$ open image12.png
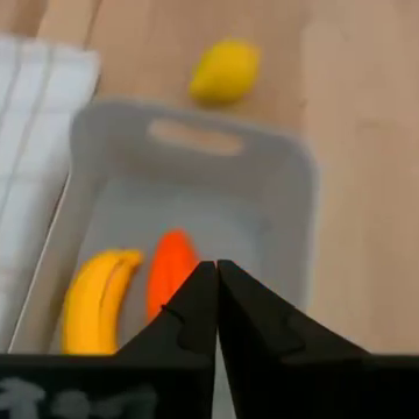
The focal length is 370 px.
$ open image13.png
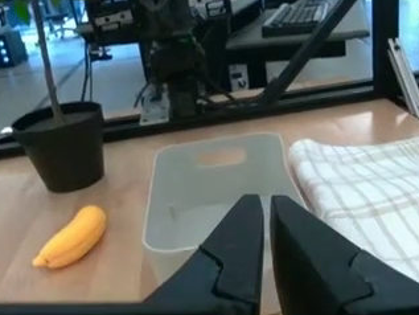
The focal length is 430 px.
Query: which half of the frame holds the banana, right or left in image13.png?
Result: left
